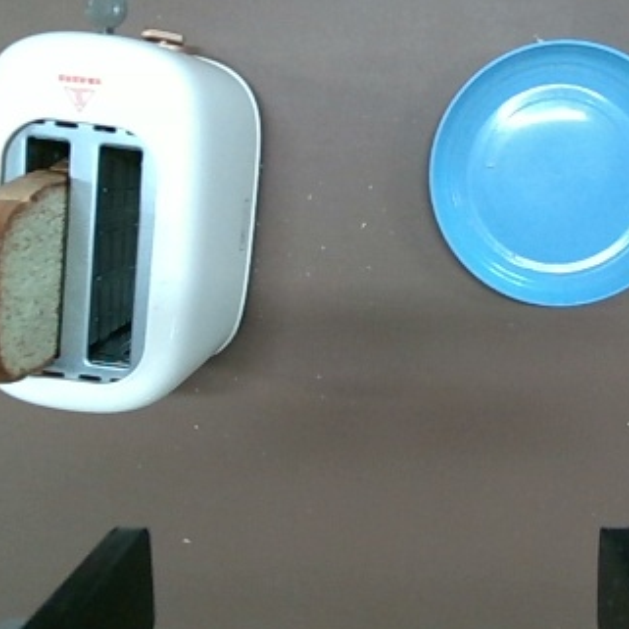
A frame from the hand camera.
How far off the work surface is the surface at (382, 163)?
0.0 cm.
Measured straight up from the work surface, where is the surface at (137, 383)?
16.3 cm.
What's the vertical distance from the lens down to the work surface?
59.3 cm.
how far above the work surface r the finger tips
43.9 cm.
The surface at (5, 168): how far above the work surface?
15.9 cm.
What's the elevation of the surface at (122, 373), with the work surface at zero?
15.9 cm.
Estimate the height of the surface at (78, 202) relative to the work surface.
15.6 cm.
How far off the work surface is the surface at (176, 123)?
15.9 cm.
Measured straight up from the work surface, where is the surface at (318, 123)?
0.0 cm.
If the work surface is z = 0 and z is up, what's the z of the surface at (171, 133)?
15.9 cm.
